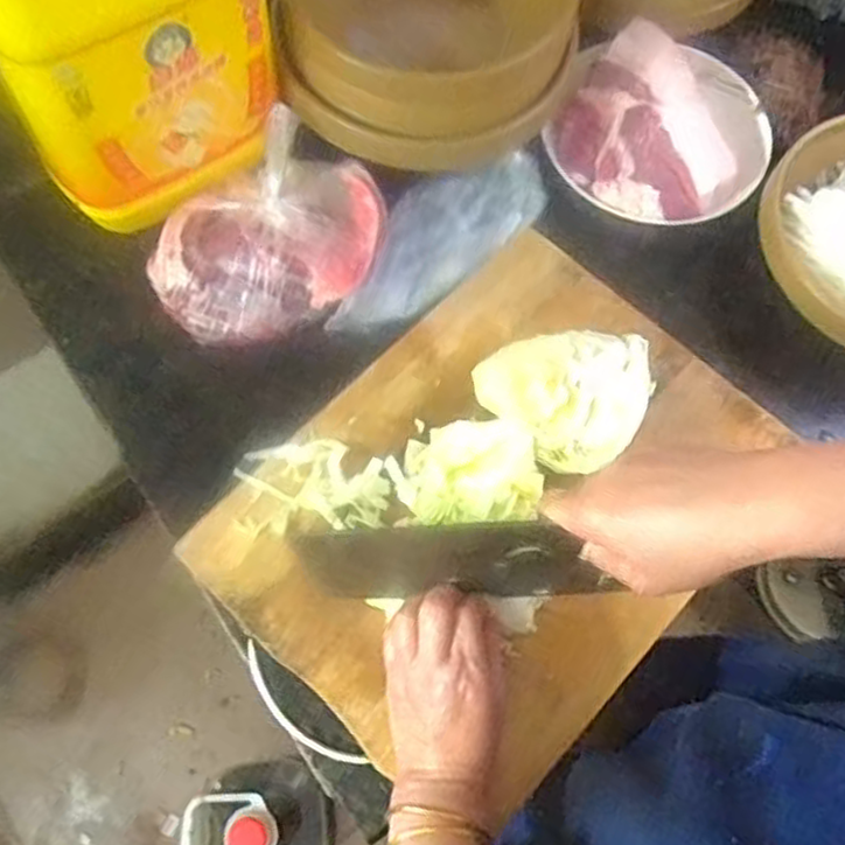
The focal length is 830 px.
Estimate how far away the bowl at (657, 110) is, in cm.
70.4
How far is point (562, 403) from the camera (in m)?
0.56
